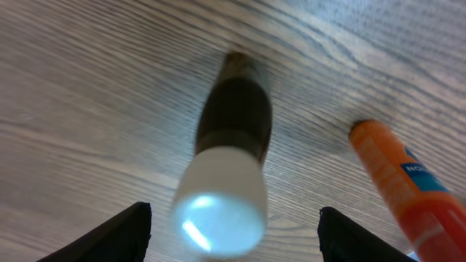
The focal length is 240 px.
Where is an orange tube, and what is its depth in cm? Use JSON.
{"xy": [427, 211], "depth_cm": 10.3}
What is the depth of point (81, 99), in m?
0.18
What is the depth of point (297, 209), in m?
0.22
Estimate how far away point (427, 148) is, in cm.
17.3
